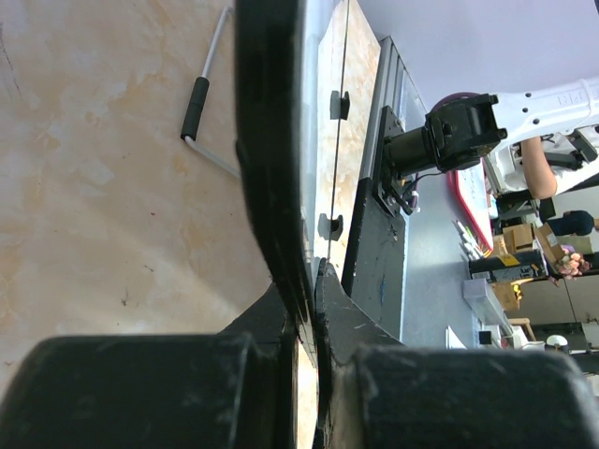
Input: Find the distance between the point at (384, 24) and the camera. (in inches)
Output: Measured from the camera, the point at (384, 24) is 27.3 inches away.
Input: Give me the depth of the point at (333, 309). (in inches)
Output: The camera sees the point at (333, 309) at a depth of 3.7 inches.
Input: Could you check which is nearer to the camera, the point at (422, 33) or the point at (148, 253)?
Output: The point at (422, 33) and the point at (148, 253) differ in depth, and the closer of them is the point at (148, 253).
